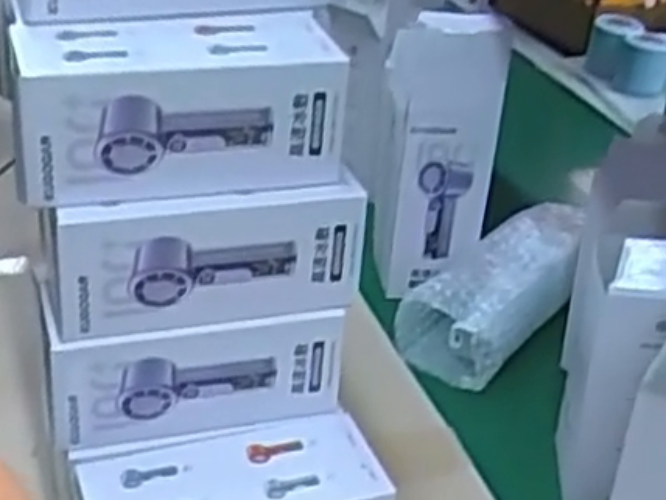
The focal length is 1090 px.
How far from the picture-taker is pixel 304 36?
57.9 cm

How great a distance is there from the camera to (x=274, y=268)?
1.906 feet

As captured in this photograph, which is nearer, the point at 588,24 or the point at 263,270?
the point at 263,270

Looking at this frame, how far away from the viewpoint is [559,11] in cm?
145.4

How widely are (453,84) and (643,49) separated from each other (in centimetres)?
58.2

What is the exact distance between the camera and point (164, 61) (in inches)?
20.86

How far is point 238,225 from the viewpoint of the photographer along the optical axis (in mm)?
567

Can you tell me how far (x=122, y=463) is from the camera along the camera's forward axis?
0.592 meters

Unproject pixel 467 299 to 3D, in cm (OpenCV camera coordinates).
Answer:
(10.0, 3.7, 81.1)

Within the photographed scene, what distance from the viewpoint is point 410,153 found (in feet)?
2.803

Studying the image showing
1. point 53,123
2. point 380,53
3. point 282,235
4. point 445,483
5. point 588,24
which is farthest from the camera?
point 588,24

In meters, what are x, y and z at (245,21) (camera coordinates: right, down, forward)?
(-0.047, -0.123, 0.585)

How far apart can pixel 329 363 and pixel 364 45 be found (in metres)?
0.439

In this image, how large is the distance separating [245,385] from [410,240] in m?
0.303

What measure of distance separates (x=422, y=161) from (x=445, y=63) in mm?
81

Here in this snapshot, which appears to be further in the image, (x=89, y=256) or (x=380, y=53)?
(x=380, y=53)

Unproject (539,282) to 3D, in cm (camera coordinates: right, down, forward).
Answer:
(15.2, 2.4, 81.1)

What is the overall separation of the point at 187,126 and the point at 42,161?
2.85 inches

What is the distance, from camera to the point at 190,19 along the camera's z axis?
58.1 cm

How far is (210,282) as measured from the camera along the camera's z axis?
0.575 metres

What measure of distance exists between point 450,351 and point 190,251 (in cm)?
30.9

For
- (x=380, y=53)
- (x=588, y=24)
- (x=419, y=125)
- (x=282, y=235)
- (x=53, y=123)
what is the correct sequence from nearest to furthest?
(x=53, y=123) → (x=282, y=235) → (x=419, y=125) → (x=380, y=53) → (x=588, y=24)

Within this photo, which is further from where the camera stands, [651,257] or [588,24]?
[588,24]
